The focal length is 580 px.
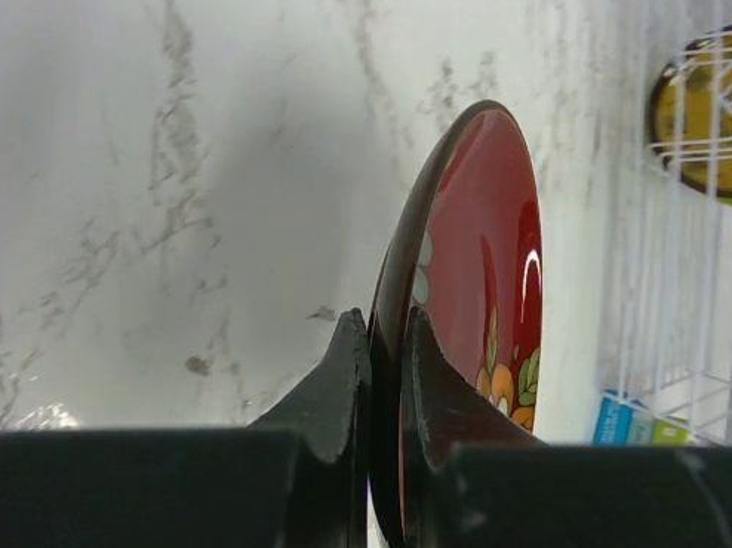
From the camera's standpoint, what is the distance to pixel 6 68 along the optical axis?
171mm

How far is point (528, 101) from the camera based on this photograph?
371mm

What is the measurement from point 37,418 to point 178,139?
10.1cm

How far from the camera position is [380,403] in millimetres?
91

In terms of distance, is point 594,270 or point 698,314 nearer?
point 594,270

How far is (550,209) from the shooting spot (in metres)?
0.40

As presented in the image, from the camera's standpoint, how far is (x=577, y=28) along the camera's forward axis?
414mm

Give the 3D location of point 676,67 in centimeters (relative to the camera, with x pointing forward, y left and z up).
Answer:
(49.4, -27.6, 18.4)

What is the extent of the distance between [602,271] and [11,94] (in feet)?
1.38

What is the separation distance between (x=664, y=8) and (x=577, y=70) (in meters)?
0.21

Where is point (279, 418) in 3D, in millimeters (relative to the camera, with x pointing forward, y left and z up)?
(84, 12, -20)

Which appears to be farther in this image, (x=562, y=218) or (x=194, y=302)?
(x=562, y=218)

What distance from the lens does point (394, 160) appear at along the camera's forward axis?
287mm

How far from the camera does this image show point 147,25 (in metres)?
0.20

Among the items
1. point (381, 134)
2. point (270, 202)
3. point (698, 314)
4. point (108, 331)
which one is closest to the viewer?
point (108, 331)

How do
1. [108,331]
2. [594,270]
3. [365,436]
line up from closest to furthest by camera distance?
[365,436] < [108,331] < [594,270]

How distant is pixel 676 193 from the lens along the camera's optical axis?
0.59m

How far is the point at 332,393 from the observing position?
94 mm

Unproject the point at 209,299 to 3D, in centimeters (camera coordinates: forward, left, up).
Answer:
(22.1, 5.8, -1.0)

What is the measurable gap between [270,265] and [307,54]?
9.2 cm

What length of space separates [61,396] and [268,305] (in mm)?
81

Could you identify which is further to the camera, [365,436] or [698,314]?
[698,314]

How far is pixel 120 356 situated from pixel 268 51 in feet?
0.42
